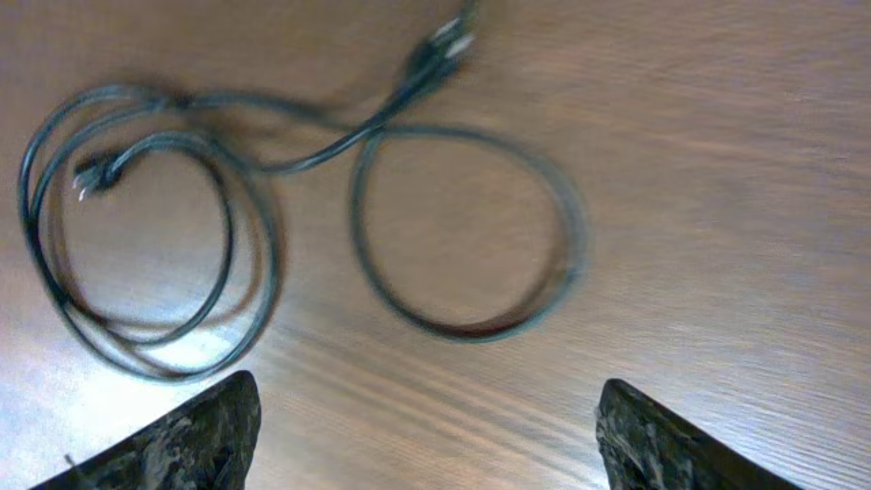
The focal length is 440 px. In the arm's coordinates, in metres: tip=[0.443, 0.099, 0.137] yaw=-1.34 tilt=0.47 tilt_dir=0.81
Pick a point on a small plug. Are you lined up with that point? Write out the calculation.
Small plug: pixel (95, 176)
Where the gripper would land: (507, 298)
Error right in the picture ~ -0.290 m
Error up in the picture ~ 0.074 m
Picture right, in the arm's axes = (cos(yaw), sin(yaw)) = (cos(-1.34), sin(-1.34)) = (0.229, -0.973)
Picture up, in the arm's axes = (-sin(yaw), cos(yaw)) = (0.973, 0.229)
Move = error right * picture right + error up * picture up = -0.290 * (0.229, -0.973) + 0.074 * (0.973, 0.229) = (0.006, 0.299) m
Goal = tip + move = (0.443, 0.099) + (0.006, 0.299) = (0.449, 0.398) m
Distance to move = sqrt(0.006**2 + 0.299**2) = 0.299 m
Lined up (within 0.02 m)? 0.299 >= 0.02, so no
